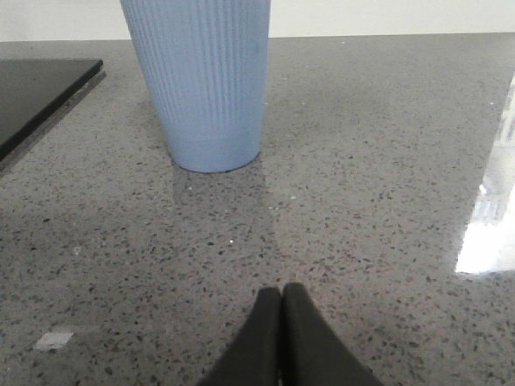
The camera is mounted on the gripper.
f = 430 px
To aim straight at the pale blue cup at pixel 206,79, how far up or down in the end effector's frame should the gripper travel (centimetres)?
up 5.3 cm
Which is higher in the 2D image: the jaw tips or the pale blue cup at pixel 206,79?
the pale blue cup at pixel 206,79
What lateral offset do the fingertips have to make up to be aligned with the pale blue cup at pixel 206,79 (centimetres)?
left 3.7 cm
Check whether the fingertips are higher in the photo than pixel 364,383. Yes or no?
yes
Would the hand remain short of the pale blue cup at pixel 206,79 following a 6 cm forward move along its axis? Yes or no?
yes
